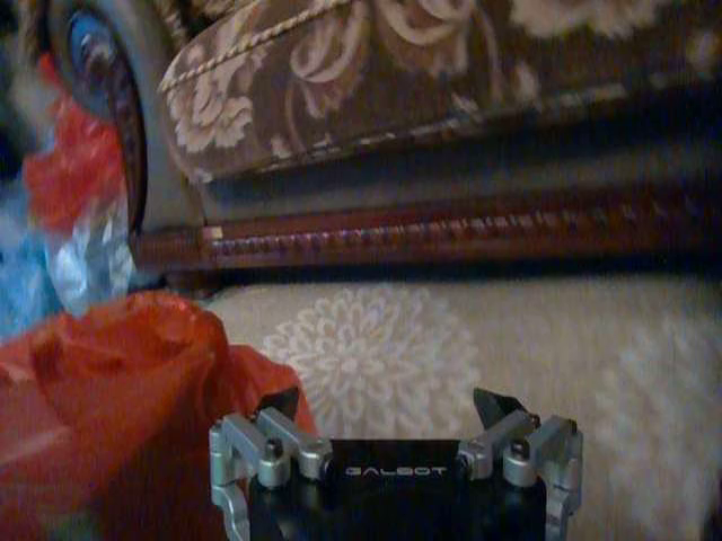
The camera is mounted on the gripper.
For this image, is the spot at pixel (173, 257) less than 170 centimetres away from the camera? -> yes
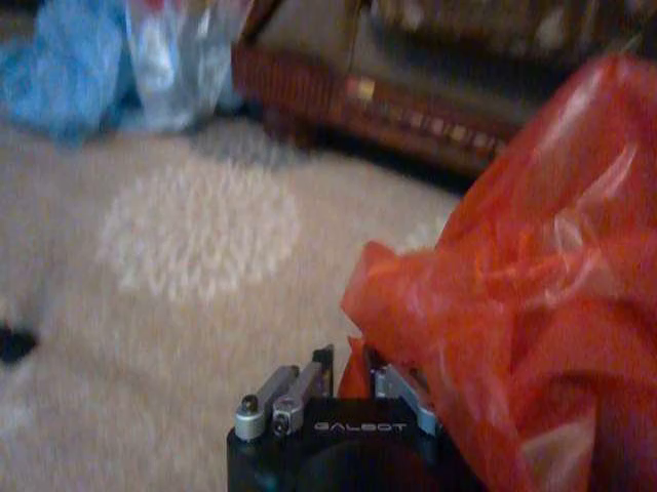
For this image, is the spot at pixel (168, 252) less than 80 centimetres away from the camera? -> yes
